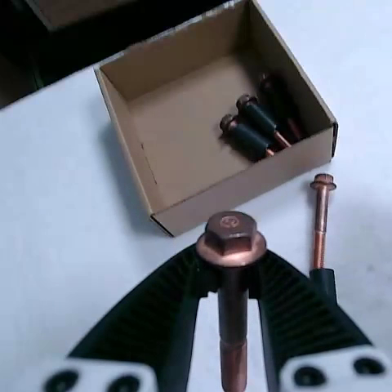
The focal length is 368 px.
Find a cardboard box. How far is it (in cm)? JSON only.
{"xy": [240, 192], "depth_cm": 29.1}
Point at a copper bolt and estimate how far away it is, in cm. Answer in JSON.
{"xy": [230, 328], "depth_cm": 13.9}
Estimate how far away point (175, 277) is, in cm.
11.1
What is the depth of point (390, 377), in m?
0.072
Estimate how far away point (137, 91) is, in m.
0.363
